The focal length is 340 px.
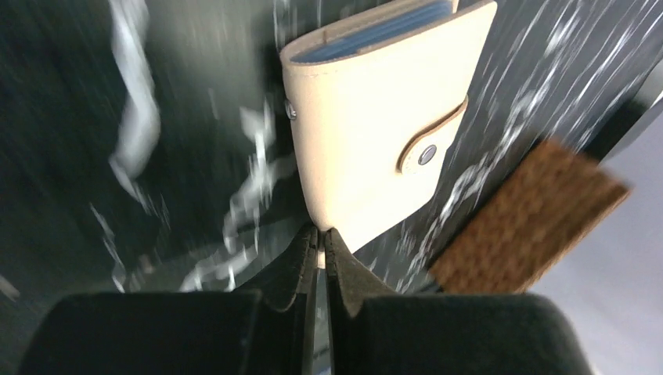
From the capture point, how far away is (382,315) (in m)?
0.032

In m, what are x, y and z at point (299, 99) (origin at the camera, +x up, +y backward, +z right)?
(0.025, -0.094, -0.009)

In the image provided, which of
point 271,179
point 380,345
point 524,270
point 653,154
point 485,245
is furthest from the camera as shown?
point 653,154

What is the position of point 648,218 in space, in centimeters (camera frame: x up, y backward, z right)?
(-5.6, -61.0, 56.9)

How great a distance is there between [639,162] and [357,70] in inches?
29.25

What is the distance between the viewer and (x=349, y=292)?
0.252ft

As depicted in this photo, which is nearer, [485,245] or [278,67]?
[278,67]

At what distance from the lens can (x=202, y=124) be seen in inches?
3.85

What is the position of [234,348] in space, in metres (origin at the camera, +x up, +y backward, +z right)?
(-0.015, -0.031, -0.009)

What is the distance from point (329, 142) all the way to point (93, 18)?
0.210 feet

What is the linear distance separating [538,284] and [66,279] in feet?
2.998

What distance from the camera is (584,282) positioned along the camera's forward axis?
0.714 m

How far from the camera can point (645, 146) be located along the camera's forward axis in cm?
59.1

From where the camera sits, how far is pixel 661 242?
0.603m

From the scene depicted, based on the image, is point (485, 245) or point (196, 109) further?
point (485, 245)

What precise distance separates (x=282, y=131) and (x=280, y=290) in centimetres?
6.0

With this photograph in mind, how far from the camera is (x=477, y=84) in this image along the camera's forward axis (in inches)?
7.03

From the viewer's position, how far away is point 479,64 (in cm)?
16.7

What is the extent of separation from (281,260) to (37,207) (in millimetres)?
65

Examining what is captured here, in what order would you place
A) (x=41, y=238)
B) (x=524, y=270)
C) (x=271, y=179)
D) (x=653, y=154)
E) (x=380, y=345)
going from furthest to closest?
(x=653, y=154) > (x=524, y=270) > (x=271, y=179) > (x=41, y=238) > (x=380, y=345)

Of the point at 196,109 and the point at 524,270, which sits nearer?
the point at 196,109

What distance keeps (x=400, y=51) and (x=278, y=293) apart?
0.072 m

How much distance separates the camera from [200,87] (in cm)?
9.0
